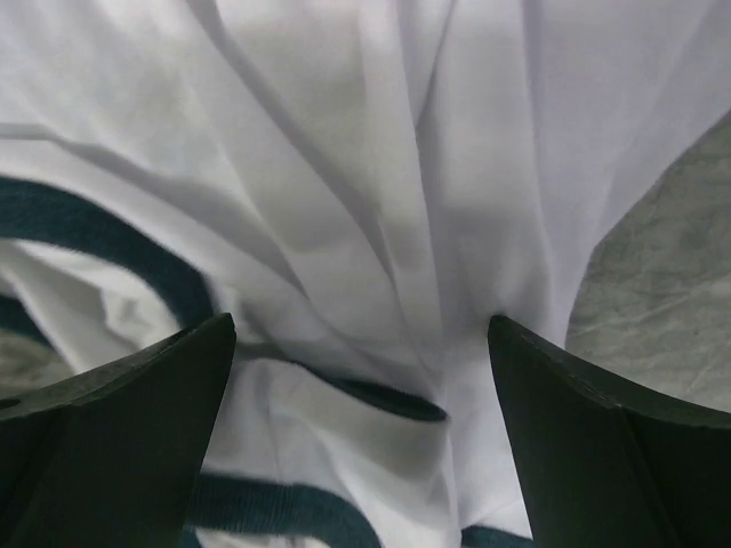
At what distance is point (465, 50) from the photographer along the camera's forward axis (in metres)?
0.10

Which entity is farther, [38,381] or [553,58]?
[38,381]

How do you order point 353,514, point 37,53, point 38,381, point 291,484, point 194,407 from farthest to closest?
1. point 38,381
2. point 353,514
3. point 291,484
4. point 194,407
5. point 37,53

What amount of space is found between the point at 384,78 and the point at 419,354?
3.35 inches

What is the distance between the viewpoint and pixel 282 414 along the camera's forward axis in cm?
14.1

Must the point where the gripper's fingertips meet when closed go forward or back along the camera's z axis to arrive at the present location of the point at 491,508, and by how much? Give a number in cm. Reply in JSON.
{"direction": "forward", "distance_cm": 3.7}

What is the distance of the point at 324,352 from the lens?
149 mm

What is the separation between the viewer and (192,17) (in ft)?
0.29

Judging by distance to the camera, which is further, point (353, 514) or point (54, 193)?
point (353, 514)

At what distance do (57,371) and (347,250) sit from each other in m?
0.16

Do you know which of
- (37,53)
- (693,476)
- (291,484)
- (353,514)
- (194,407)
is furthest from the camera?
(353,514)

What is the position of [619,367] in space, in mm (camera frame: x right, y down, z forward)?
(94, 36, 170)

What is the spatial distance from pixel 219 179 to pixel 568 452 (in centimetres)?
10.4

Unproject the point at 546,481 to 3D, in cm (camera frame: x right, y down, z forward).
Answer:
(3.9, 4.7, 10.0)

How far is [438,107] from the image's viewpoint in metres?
0.11

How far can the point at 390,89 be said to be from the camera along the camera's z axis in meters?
0.10

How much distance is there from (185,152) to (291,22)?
4.3 cm

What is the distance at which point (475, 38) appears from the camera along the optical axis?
0.320 feet

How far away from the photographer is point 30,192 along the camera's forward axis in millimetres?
107

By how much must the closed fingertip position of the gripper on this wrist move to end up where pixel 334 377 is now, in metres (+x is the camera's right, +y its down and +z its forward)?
(-0.008, 0.018, 0.004)

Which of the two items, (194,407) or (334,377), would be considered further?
(334,377)

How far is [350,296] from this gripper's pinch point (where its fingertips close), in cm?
1.9

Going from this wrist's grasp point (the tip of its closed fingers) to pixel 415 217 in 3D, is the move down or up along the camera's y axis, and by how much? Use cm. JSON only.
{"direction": "up", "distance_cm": 3.3}

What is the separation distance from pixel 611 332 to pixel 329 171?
121mm

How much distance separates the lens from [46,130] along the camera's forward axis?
0.341 feet

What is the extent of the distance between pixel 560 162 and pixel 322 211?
6.4cm

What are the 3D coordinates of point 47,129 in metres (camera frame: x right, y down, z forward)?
(-0.076, -0.033, 0.104)
